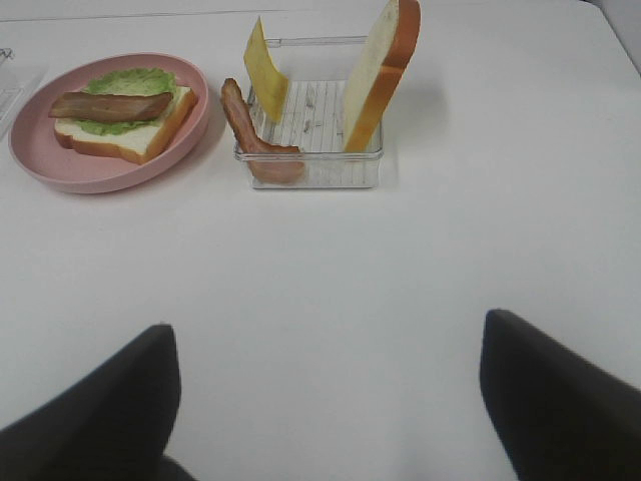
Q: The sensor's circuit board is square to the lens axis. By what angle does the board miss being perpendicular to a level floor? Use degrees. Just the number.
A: 52
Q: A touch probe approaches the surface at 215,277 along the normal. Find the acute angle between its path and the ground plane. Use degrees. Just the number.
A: 90
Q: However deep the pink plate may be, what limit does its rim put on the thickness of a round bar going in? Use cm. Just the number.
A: 19.9
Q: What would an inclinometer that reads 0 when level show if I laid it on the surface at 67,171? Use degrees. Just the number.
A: 6
